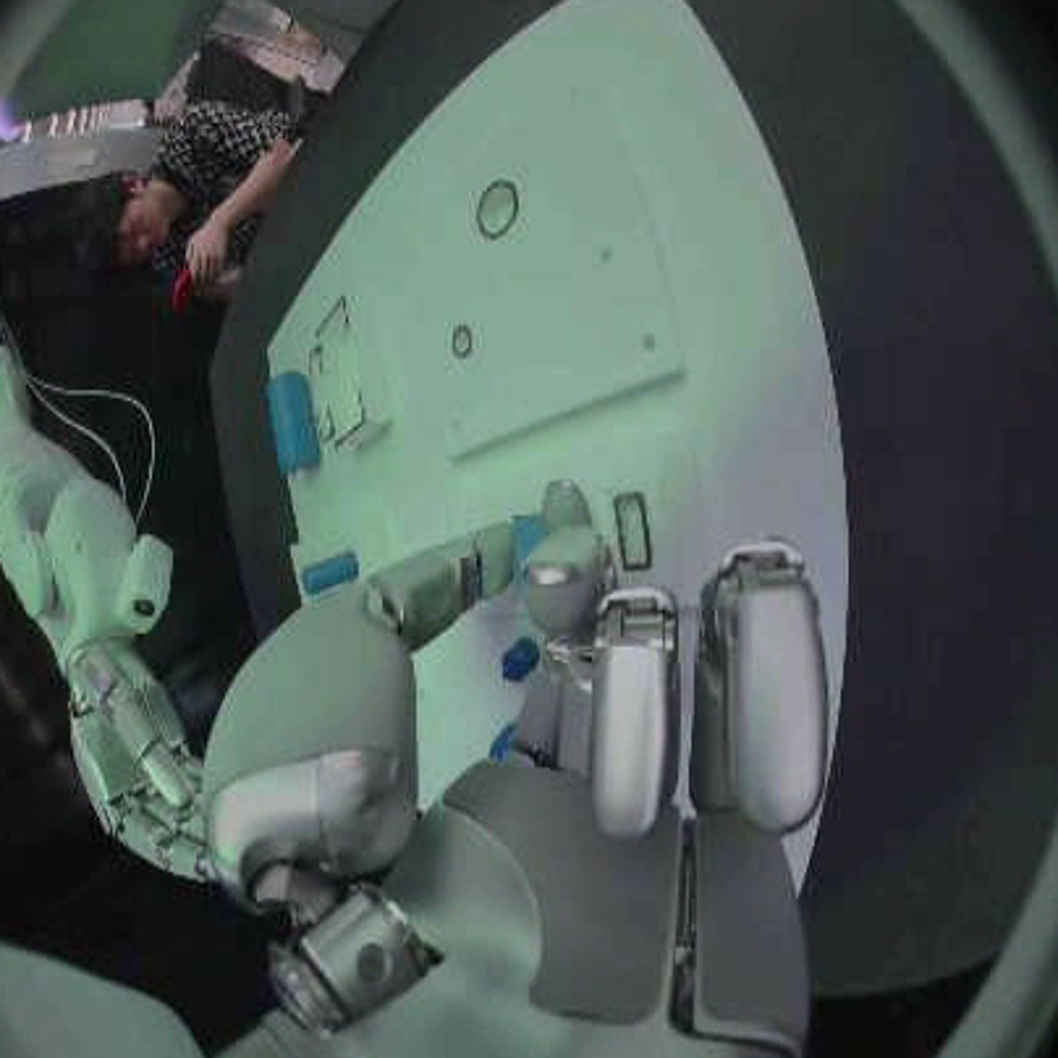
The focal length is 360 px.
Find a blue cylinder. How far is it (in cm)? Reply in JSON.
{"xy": [289, 399], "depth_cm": 23.5}
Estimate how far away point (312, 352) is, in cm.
22.6
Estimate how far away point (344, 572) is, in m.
0.222
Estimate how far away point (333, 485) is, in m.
0.250
